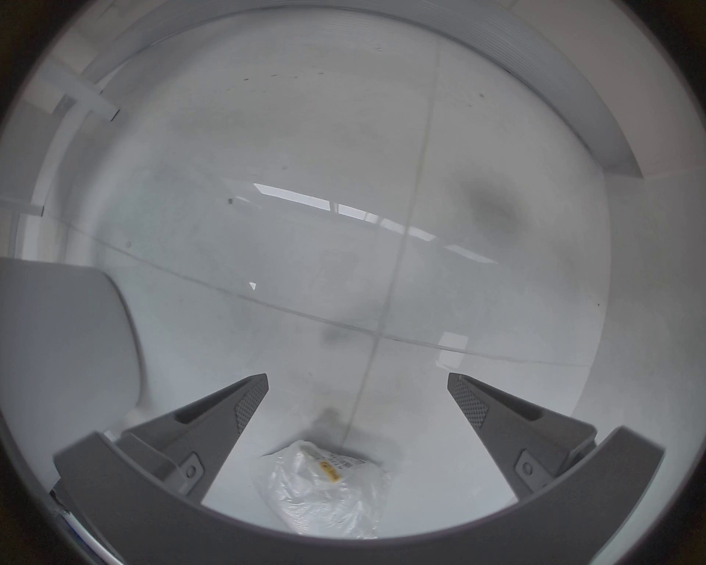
Please tell me the depth of the spot at (509, 152) as seen from the camera. Reply in plain English. Close to 16 centimeters.
Now find how far the spot at (349, 320) is from the spot at (509, 152). Reply in plain English. Close to 27 centimeters.
Please estimate how far the spot at (413, 429) lies from the spot at (306, 121). Reply in plain English. 32 centimeters
What's the camera depth reading for the spot at (290, 117)? Reply in plain English. The camera is 14 centimeters from the spot at (290, 117).
